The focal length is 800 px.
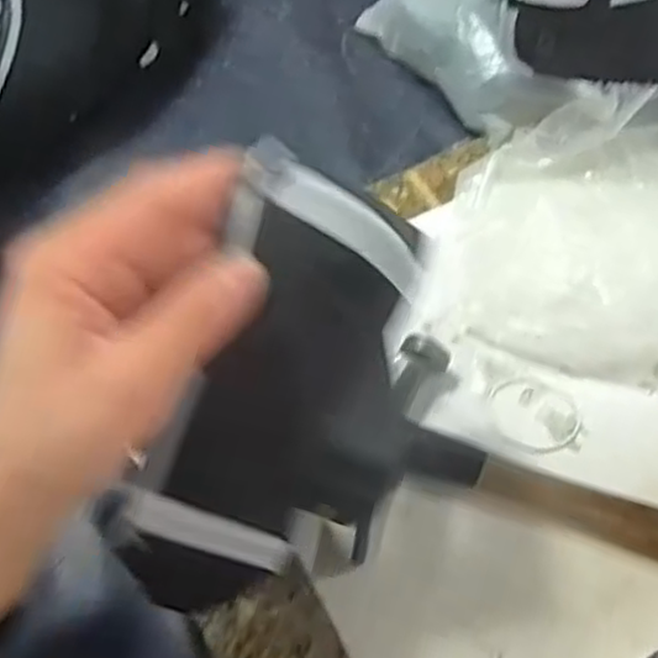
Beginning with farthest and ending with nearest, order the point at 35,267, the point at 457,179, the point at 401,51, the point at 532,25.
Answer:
the point at 401,51
the point at 457,179
the point at 532,25
the point at 35,267

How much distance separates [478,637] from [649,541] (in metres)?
0.10

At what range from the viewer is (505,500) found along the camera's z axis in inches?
16.17

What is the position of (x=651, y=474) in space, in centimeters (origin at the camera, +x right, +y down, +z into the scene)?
(18.0, 8.1, 42.2)

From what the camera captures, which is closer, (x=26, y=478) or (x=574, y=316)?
(x=26, y=478)

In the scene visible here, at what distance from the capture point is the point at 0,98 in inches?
20.31

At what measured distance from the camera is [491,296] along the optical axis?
0.48 m

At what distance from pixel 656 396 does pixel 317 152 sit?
0.960ft

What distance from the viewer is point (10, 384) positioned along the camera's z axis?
10.79 inches

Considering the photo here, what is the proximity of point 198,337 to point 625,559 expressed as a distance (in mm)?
254

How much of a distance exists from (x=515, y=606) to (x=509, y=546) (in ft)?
0.10

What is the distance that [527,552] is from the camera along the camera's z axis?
0.40 metres

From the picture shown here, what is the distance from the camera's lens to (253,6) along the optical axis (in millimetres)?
636

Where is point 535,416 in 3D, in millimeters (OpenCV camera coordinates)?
(120, 50, 444)

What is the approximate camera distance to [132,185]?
27.1 cm

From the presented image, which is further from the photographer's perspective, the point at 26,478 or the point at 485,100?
the point at 485,100

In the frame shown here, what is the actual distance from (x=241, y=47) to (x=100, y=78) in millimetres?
112

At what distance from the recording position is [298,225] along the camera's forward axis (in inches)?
10.67

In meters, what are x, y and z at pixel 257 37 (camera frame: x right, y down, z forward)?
(-0.050, -0.223, 0.625)

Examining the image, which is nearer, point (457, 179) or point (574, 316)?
point (574, 316)

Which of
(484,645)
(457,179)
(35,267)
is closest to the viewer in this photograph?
(35,267)

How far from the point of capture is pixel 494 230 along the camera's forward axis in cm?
49.6

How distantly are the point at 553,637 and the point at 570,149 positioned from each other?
11.74 inches
